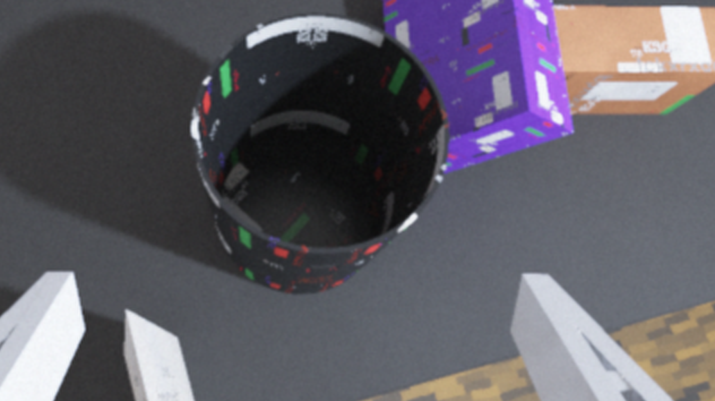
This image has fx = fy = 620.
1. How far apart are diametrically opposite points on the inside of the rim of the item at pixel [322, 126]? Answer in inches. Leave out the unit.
3.8
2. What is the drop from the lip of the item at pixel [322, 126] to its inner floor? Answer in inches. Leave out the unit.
4.8
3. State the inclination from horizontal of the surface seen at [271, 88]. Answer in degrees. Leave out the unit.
89
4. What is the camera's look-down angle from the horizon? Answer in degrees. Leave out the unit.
71
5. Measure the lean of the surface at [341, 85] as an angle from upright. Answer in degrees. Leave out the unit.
1
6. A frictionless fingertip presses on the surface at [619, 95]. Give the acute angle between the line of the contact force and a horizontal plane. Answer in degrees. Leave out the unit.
0
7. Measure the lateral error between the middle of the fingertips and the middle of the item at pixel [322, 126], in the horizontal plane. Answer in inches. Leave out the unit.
3.2
